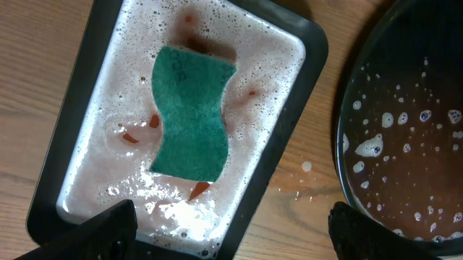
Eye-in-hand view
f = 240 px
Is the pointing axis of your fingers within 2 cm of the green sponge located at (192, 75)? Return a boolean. False
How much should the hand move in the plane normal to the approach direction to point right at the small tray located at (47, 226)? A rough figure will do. Move 17 cm left and 10 cm down.
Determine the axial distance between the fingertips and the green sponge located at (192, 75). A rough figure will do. Around 13 cm forward.
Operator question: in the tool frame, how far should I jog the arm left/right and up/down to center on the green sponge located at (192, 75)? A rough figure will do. Shift 3 cm left and 3 cm up.
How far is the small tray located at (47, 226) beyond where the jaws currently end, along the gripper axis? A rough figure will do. 8 cm or so.
